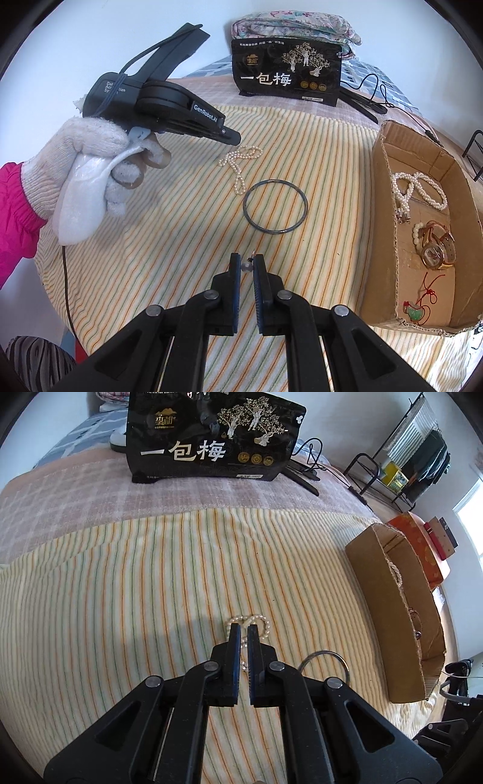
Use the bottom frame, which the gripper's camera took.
**So how far away from us is the spot at (155, 477) in this picture, in cm?**
Maybe 20.2 cm.

**Depth estimate for the spot at (382, 683), please. Measure in cm.**
Estimated at 16.9 cm.

**How much distance lies between the spot at (301, 514) and the black snack bag at (211, 440), point to point, in cm?**
About 16.8 cm, straight-line.

